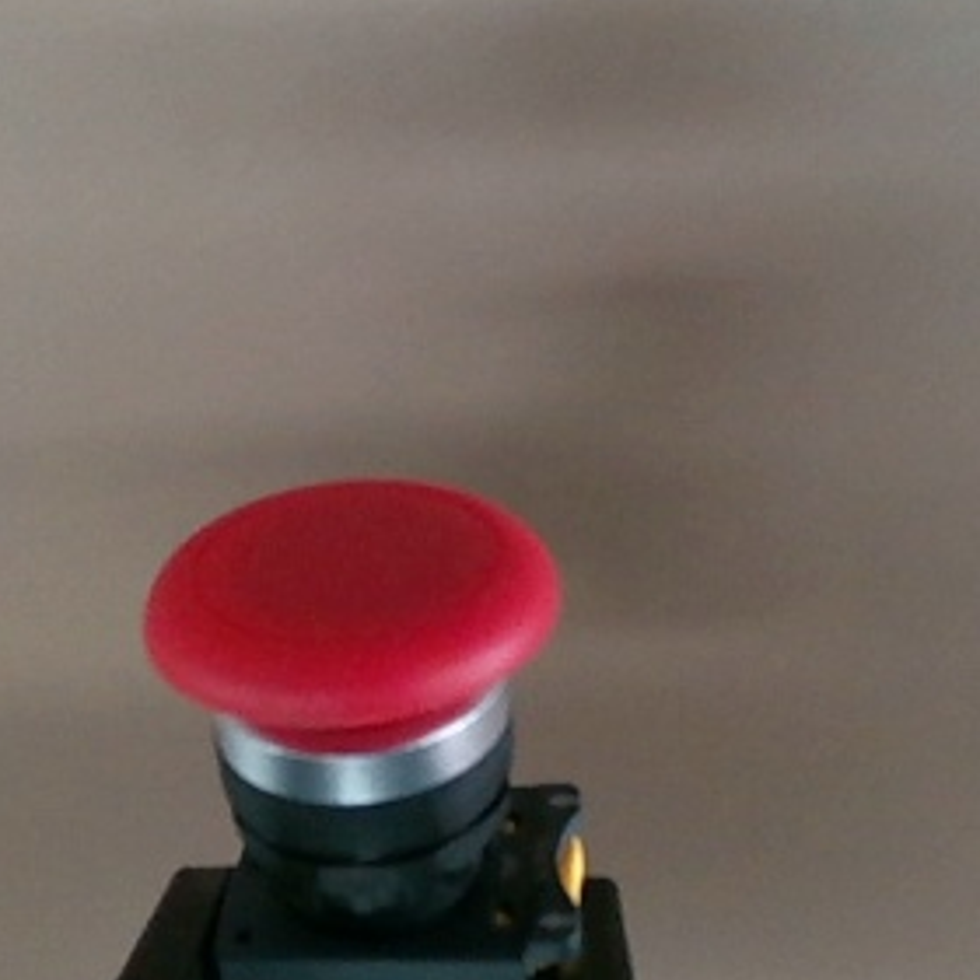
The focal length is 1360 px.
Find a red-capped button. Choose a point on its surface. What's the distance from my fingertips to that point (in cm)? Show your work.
Where the fingertips would meet: pixel (402, 957), depth ≈ 16.4 cm
Red-capped button: pixel (337, 614), depth ≈ 12.6 cm
Ahead = object depth - fingertip depth = 12.6 - 16.4 = -3.8 cm
Right of the fingertips ≈ -0.3 cm
Down from the fingertips ≈ -4.6 cm
Total distance = √(ahead² + right² + down²) = √((-3.8)² + (-0.3)² + (-4.6)²) = 6.0 cm
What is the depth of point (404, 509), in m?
0.14
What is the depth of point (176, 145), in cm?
30.3
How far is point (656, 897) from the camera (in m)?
0.36
